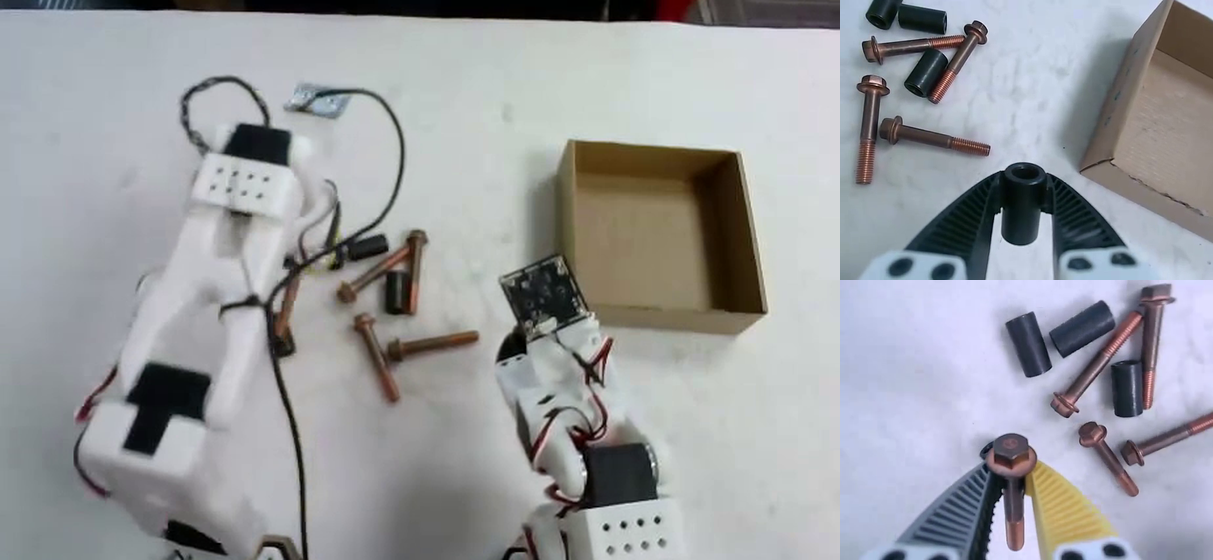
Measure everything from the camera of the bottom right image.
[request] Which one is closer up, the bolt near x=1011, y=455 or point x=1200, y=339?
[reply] the bolt near x=1011, y=455
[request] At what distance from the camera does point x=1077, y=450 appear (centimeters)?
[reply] 19.2 centimeters
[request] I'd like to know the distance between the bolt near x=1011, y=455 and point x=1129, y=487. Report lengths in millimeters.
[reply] 121 millimeters
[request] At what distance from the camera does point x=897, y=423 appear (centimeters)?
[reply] 18.8 centimeters
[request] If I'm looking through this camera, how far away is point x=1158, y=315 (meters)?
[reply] 0.148 meters
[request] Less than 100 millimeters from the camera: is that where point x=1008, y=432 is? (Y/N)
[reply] N
